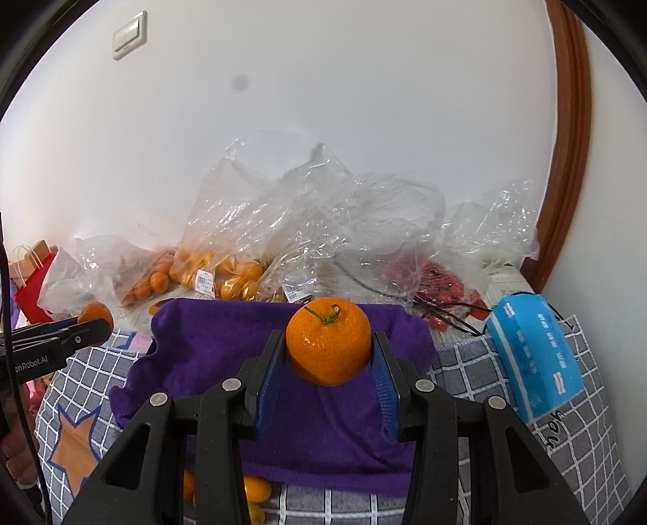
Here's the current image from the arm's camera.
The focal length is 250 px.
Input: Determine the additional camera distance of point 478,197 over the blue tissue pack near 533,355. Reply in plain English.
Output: Around 16.8cm deeper.
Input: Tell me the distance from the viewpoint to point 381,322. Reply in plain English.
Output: 29.5cm or so.
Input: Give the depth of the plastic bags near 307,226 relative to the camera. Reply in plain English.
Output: Around 30.8cm.
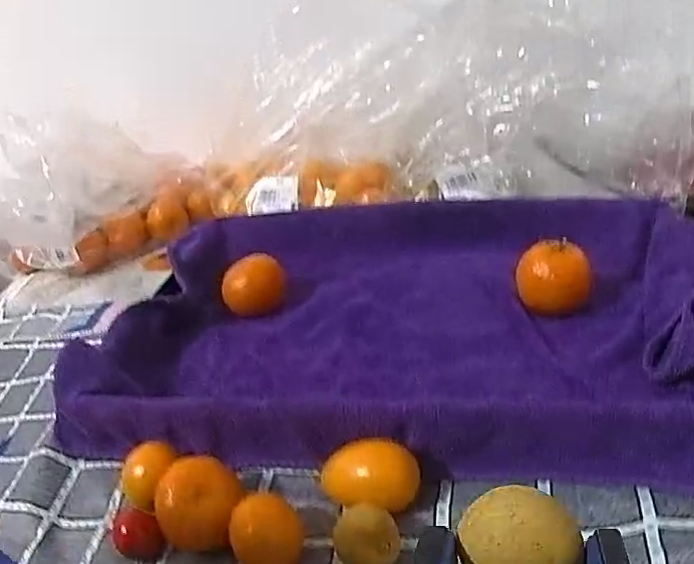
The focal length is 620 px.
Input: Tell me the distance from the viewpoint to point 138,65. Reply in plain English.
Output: 59.2cm or so.
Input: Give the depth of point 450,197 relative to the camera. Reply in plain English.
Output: Around 41.8cm.
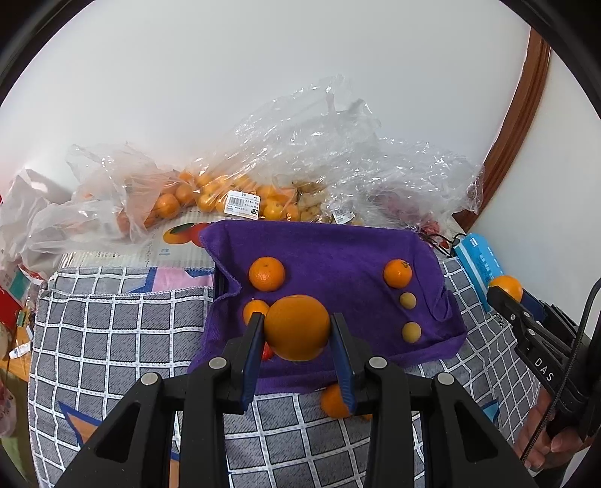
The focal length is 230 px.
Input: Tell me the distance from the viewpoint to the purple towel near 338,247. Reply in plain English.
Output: 34.5cm or so.
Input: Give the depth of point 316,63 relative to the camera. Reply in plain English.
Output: Around 26.5cm.
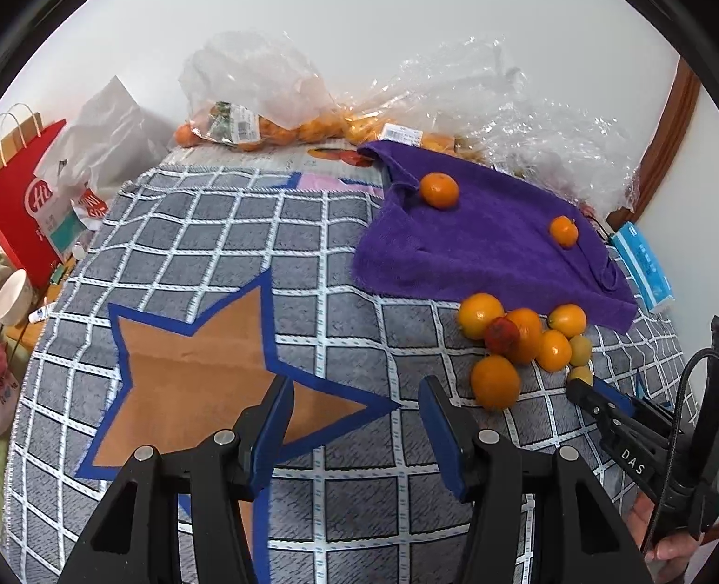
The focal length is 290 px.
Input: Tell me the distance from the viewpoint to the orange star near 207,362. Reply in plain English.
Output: 14.5cm or so.
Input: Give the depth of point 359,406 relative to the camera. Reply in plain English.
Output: Around 14.7cm.
